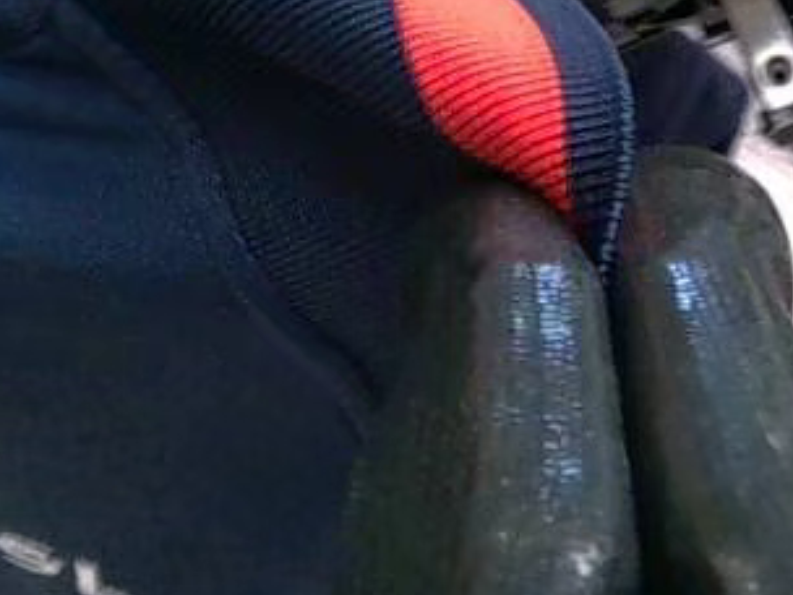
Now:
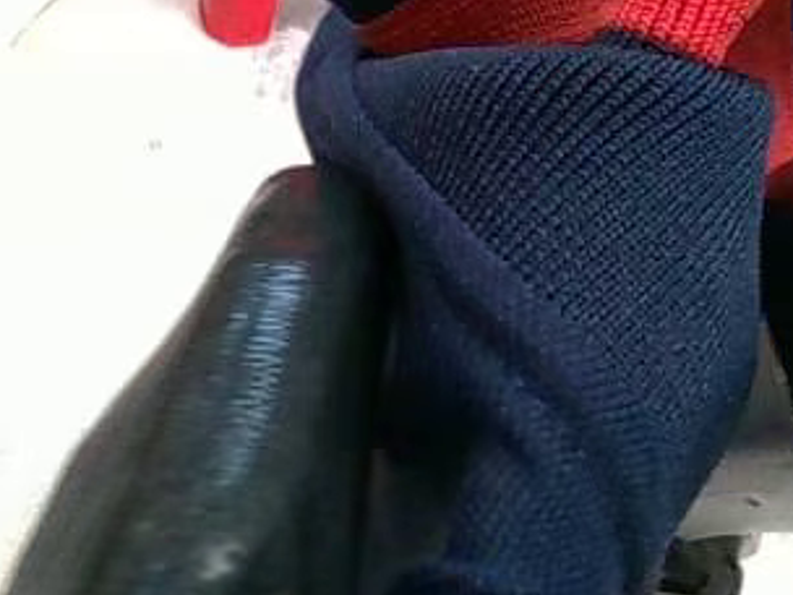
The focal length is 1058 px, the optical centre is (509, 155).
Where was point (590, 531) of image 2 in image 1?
moved
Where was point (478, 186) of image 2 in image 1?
moved
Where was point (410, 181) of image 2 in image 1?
moved
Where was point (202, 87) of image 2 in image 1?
hidden
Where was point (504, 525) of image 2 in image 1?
moved
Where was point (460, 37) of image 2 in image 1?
moved
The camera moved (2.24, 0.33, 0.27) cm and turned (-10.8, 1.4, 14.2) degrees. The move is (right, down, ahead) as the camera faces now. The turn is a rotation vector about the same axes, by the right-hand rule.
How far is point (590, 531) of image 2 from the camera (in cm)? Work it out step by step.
In image 1: it moved, so can't triangulate
Depth ≈ 7.5 cm
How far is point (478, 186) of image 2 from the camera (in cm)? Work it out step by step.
In image 1: it moved, so can't triangulate
Depth ≈ 8.3 cm
